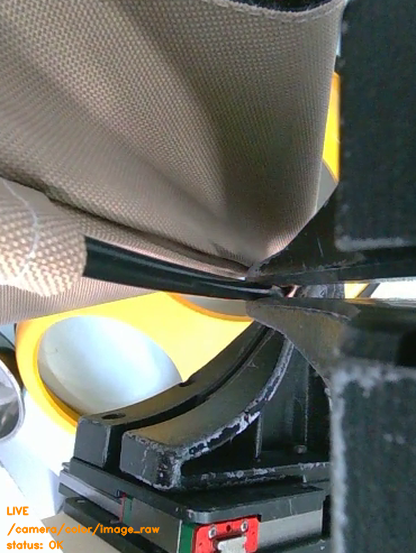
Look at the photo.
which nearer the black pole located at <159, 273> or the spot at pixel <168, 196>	the black pole located at <159, 273>
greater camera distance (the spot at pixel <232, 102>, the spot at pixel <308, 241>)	the spot at pixel <232, 102>
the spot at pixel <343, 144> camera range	3.5 cm
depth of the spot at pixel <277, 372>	15.1 cm
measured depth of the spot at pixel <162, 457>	11.8 cm
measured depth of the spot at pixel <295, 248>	9.8 cm
